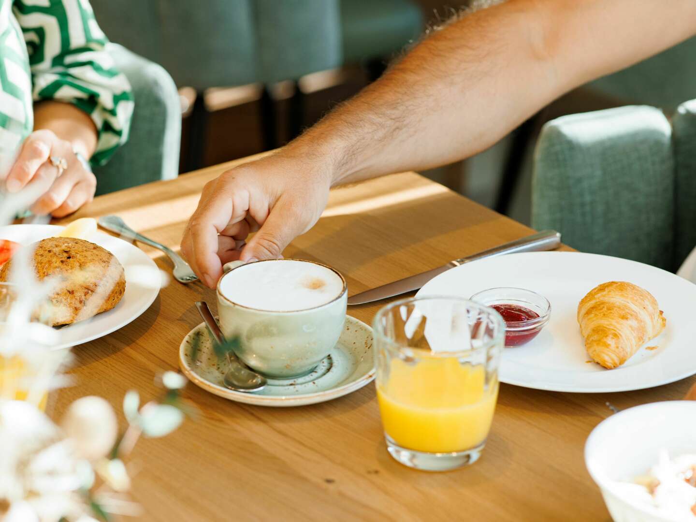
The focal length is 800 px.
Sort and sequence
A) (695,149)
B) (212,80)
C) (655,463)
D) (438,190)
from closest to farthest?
(655,463)
(438,190)
(695,149)
(212,80)

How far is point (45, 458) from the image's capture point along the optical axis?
1.60 feet

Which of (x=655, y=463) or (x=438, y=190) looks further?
(x=438, y=190)

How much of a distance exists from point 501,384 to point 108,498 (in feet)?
1.15

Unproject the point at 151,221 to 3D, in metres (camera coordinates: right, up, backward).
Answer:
(-0.27, 0.05, -1.11)

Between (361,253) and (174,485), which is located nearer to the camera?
(174,485)

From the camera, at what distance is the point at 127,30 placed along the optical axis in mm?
2961

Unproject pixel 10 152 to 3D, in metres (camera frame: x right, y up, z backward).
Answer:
(-0.51, 0.16, -1.20)

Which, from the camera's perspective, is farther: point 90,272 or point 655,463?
point 90,272

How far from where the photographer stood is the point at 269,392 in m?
0.69

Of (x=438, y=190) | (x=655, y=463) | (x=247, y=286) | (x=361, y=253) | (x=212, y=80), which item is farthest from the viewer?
(x=212, y=80)

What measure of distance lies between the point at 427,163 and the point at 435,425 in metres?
0.66

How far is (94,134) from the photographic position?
1.42m

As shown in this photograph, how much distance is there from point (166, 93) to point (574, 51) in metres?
0.83

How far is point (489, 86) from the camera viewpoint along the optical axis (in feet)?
3.95

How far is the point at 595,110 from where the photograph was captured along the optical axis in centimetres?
293

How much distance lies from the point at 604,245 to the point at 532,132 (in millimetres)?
1677

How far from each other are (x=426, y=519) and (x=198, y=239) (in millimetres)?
415

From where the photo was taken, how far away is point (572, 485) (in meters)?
0.60

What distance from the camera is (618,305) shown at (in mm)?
758

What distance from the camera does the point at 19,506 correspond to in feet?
1.55

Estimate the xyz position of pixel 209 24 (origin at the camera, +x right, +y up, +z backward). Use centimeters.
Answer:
(-51, 87, -295)

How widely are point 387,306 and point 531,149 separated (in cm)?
265
